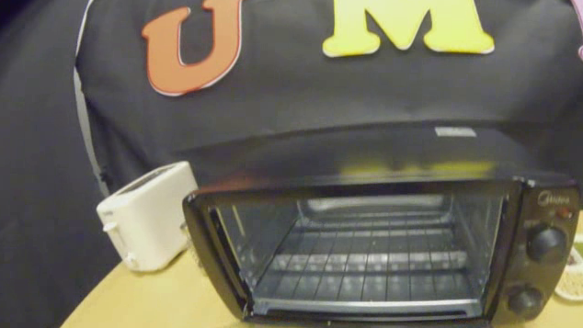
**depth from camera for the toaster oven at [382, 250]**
34.9cm.

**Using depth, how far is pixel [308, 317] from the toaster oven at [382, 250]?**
14.3cm.

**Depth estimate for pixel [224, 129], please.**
67.2cm.

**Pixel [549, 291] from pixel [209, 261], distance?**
32.5cm.

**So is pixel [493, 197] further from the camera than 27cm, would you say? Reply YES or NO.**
NO.

